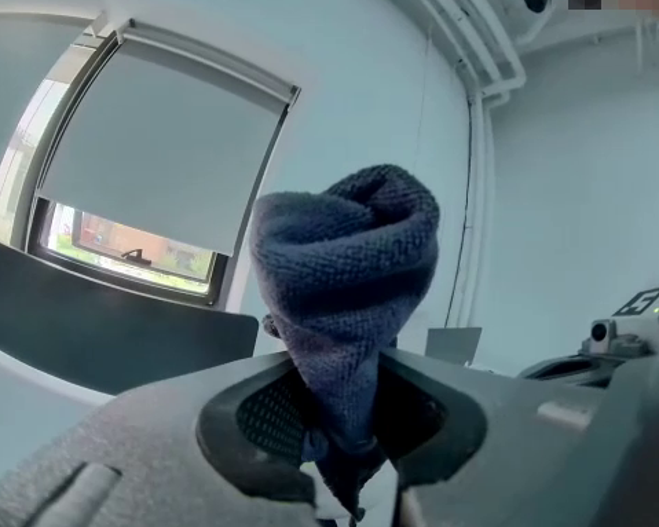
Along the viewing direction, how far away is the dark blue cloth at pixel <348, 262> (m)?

Approximately 0.059 m.

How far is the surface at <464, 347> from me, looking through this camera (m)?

Approximately 0.874 m.

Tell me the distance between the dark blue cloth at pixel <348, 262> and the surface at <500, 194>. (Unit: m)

Approximately 1.517 m.

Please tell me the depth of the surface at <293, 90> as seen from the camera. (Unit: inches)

Approximately 23.9 in.

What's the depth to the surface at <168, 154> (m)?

Approximately 0.491 m.

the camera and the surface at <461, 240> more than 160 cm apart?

No.

